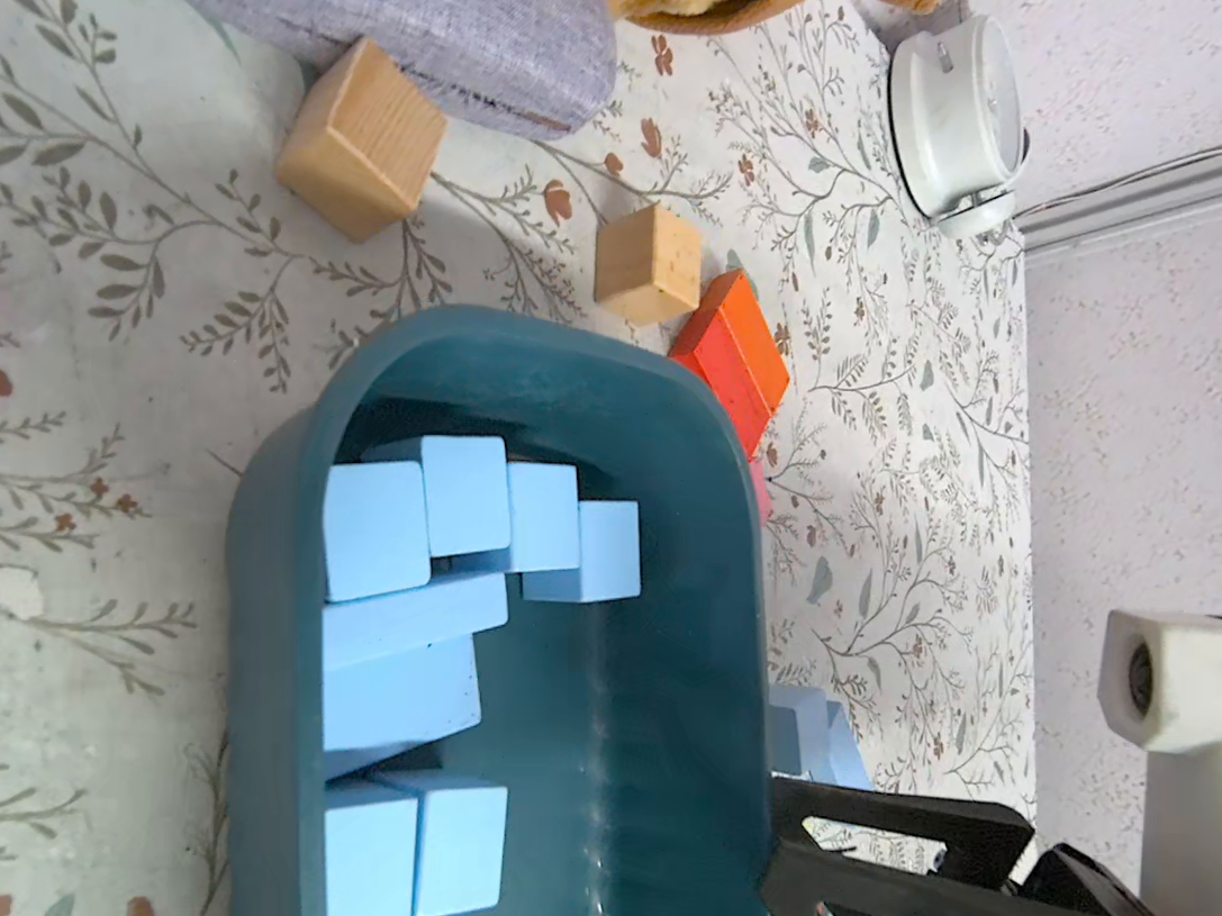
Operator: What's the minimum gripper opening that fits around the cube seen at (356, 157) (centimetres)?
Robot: Around 4.0 cm, I'd say.
